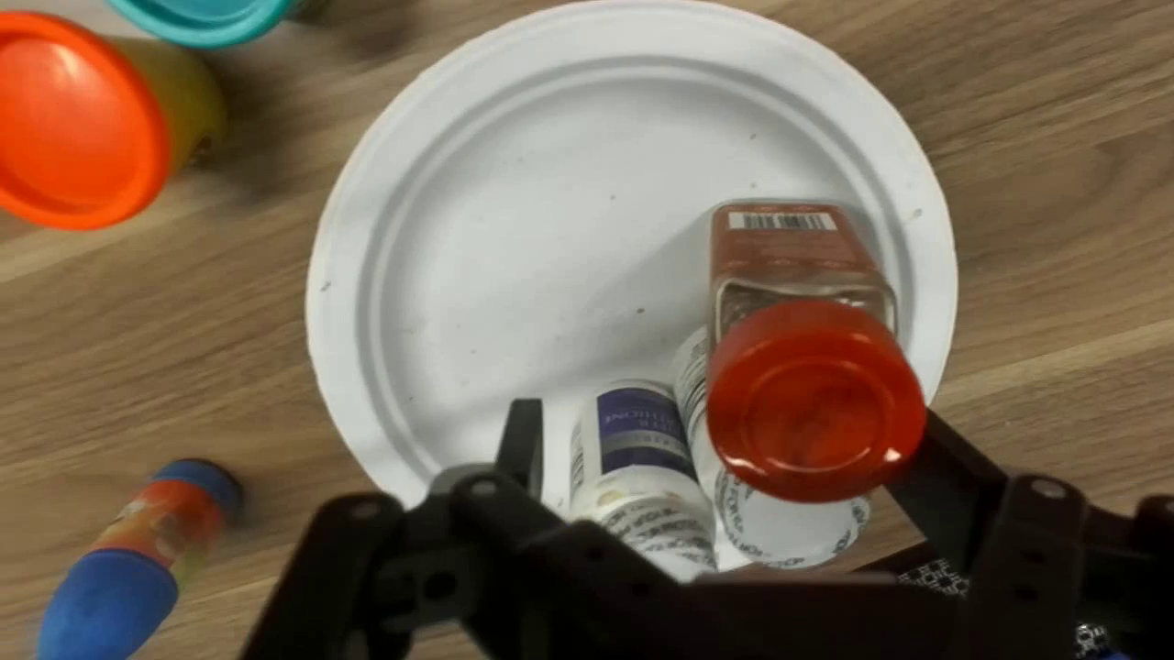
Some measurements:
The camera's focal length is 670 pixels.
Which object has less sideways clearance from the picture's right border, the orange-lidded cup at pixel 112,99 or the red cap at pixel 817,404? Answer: The red cap
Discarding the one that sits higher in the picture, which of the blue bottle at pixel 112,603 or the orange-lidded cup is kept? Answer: The blue bottle
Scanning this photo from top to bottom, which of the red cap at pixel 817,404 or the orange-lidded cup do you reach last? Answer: The red cap
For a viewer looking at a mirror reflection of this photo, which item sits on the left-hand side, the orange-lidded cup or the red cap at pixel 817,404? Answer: The red cap
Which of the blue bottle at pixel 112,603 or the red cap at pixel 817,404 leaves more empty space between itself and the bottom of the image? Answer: The red cap
